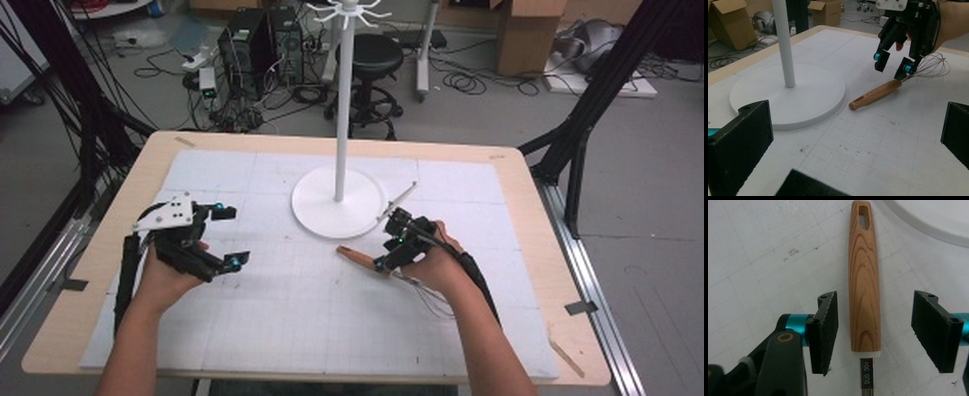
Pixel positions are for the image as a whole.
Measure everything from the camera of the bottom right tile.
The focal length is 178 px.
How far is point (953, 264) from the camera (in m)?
0.136
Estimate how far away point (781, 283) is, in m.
0.149
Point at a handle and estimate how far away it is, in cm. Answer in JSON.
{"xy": [864, 273], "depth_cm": 12.4}
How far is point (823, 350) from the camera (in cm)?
7.3
